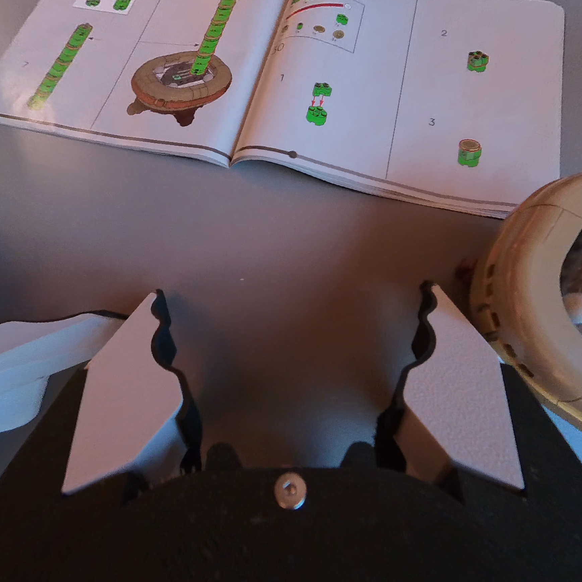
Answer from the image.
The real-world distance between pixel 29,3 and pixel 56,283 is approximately 245 mm.
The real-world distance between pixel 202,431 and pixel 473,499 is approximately 114 mm.
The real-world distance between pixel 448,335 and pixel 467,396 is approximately 25 mm.
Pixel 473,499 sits 50 mm from the camera.
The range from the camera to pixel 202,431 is 129 mm.
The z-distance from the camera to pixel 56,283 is 157 mm.
